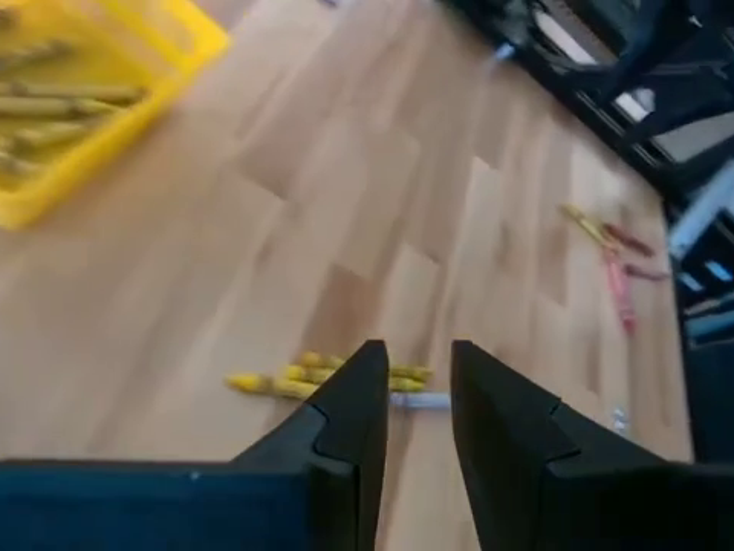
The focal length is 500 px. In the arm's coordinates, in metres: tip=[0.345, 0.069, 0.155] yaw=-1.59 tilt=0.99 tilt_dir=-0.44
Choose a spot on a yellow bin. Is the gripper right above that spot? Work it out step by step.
Yellow bin: pixel (149, 40)
Where the gripper would land: (214, 473)
Gap right in the picture ~ -0.083 m
Gap up in the picture ~ 0.218 m
Picture right, in the arm's axes = (cos(yaw), sin(yaw)) = (cos(-1.59), sin(-1.59)) = (-0.019, -1.000)
Picture up, in the arm's axes = (-sin(yaw), cos(yaw)) = (1.000, -0.019)
Move = gap right * picture right + gap up * picture up = -0.083 * (-0.019, -1.000) + 0.218 * (1.000, -0.019) = (0.220, 0.079) m
New position = tip + move = (0.345, 0.069) + (0.220, 0.079) = (0.565, 0.148) m
Length of the move = sqrt(0.220**2 + 0.079**2) = 0.234 m
Lined up (within 0.02 m)? 0.234 >= 0.02, so no
